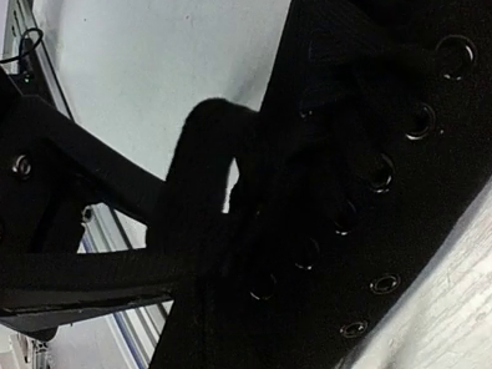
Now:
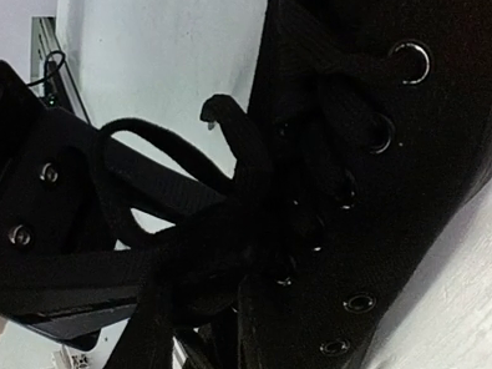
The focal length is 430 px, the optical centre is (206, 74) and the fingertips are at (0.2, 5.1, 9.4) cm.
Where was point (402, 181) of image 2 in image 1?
[438, 166]
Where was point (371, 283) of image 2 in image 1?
[398, 264]
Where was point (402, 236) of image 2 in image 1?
[429, 220]
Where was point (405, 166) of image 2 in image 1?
[441, 152]
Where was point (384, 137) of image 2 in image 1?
[425, 124]
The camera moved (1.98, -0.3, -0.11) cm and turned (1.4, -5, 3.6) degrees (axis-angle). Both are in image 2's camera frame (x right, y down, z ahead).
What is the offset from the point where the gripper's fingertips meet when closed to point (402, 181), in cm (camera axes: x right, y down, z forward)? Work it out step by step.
Match in image 1: (438, 166)
Lens distortion: too large to triangulate
Depth ≈ 8.1 cm
Right of the camera ≈ 4.1 cm
Down from the camera ≈ 2.2 cm
From the fingertips = (right, down, depth) - fingertips = (4.1, 2.2, 8.1) - (0.2, 5.1, 9.4) = (3.9, -2.9, -1.3) cm
Would the fingertips close on that exact spot? no
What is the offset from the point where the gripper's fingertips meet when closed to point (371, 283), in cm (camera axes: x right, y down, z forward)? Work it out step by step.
Match in image 1: (398, 264)
Lens distortion: too large to triangulate
Depth ≈ 8.9 cm
Right of the camera ≈ 3.9 cm
Down from the camera ≈ 5.0 cm
From the fingertips = (right, down, depth) - fingertips = (3.9, 5.0, 8.9) - (0.2, 5.1, 9.4) = (3.7, -0.1, -0.5) cm
Would the fingertips close on that exact spot? maybe
